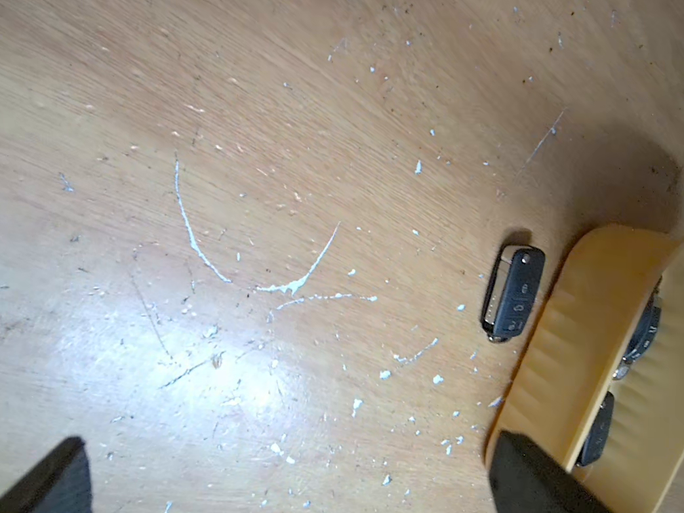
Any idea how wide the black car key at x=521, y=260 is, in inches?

about 1.4 in

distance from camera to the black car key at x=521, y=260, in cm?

about 30.2 cm

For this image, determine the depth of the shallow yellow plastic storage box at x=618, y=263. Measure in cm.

about 31.3 cm

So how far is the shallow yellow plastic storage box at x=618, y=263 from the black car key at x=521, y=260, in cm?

about 7.5 cm

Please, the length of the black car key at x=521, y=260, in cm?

about 6.8 cm

